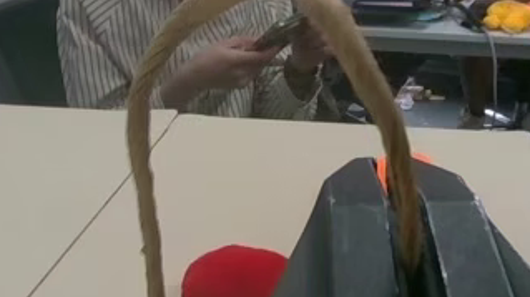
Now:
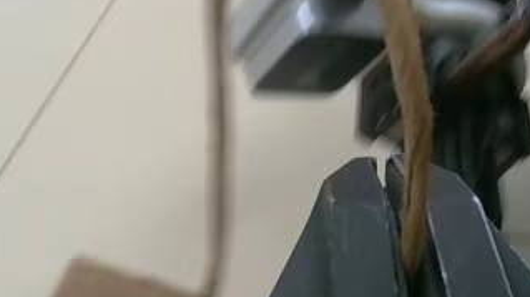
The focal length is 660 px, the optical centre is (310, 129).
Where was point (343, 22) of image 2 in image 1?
hidden
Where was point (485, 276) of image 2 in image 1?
on the gripper
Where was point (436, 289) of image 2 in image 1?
on the gripper
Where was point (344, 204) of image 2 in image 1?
on the gripper
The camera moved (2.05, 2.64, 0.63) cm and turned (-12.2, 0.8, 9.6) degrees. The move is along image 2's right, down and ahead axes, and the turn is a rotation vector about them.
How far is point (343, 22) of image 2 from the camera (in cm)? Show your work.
Match in image 1: hidden, so can't triangulate
Depth ≈ 20.7 cm
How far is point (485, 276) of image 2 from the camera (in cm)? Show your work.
Match in image 1: it moves with the camera, so can't triangulate
Depth ≈ 6.7 cm
